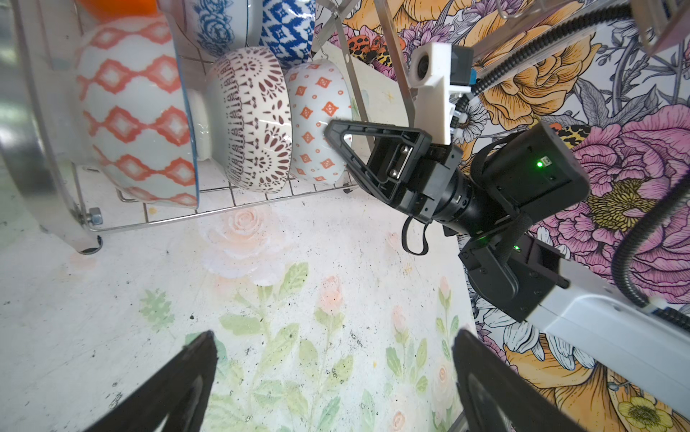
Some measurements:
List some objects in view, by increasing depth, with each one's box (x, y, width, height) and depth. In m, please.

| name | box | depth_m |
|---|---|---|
| white red patterned bowl | [75, 15, 123, 193] | 0.116 |
| white brown patterned bowl | [189, 47, 103, 146] | 0.163 |
| blue white patterned bowl | [157, 0, 106, 57] | 0.194 |
| blue white patterned bowl | [259, 0, 57, 69] | 0.226 |

